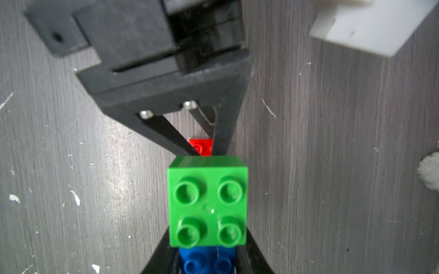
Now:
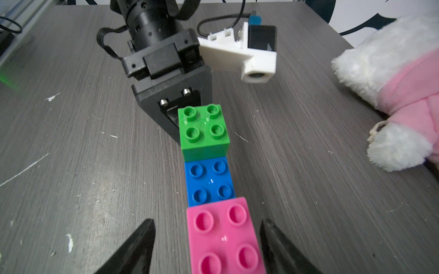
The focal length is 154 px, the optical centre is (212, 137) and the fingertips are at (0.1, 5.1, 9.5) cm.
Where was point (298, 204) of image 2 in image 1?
[303, 200]
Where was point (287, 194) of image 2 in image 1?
[296, 189]
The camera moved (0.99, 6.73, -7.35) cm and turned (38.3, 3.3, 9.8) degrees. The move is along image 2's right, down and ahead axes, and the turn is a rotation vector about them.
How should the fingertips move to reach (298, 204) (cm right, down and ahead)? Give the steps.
In image 1: (303, 200)
Lens distortion: small
Corrected for the turn = (303, 200) rotated by (-38.3, -3.3, -9.8) degrees = (381, 357)
Disparity in y = 357 − 204 = 153 px
Pixels from centre = 357 − 137 = 220 px
Depth = (focal length × move down − pixels from centre × move ahead) ÷ disparity = (154 × 6.73 − 220 × (-7.35)) ÷ 153 = (1036.42 − (-1617)) ÷ 153 = 2653.42 ÷ 153 = 17.3 cm
Right of the camera ≈ 9.7 cm
Down from the camera ≈ 7.0 cm
Offset = (right, down, depth) − fingertips = (9.7, 7.0, 17.3) − (0.1, 5.1, 9.5) = (9.6, 1.9, 7.8) cm
Would closing now pinch that exact spot? no
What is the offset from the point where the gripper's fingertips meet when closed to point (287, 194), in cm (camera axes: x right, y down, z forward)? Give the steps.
In image 1: (296, 189)
Lens distortion: small
Corrected for the turn = (296, 189) rotated by (-38.3, -3.3, -9.8) degrees = (357, 332)
Disparity in y = 332 − 194 = 138 px
Pixels from centre = 332 − 137 = 195 px
Depth = (focal length × move down − pixels from centre × move ahead) ÷ disparity = (154 × 6.73 − 195 × (-7.35)) ÷ 138 = (1036.42 − (-1433.25)) ÷ 138 = 2469.67 ÷ 138 = 17.9 cm
Right of the camera ≈ 8.7 cm
Down from the camera ≈ 6.1 cm
Offset = (right, down, depth) − fingertips = (8.7, 6.1, 17.9) − (0.1, 5.1, 9.5) = (8.6, 1.0, 8.4) cm
Would closing now pinch that exact spot? no
